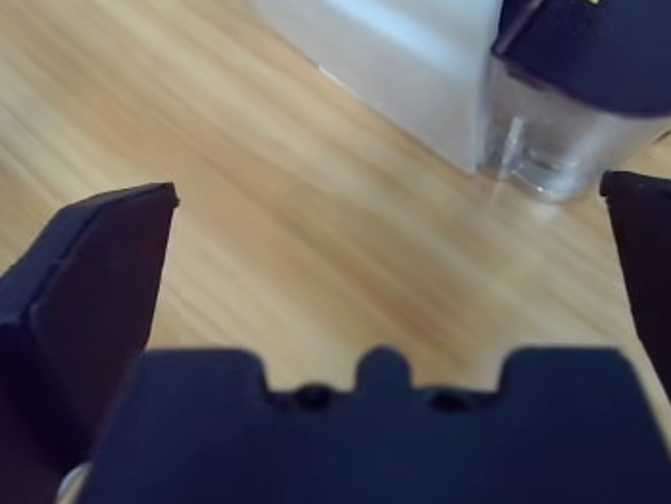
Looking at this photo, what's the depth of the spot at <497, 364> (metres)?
0.332 metres
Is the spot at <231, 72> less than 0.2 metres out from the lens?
No
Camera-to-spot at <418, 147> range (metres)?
0.358 metres
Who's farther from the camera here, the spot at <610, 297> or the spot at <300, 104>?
The spot at <300, 104>
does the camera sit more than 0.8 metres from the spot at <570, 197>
No
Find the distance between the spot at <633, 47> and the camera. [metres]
0.173 metres
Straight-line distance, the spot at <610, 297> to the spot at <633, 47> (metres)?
0.187 metres
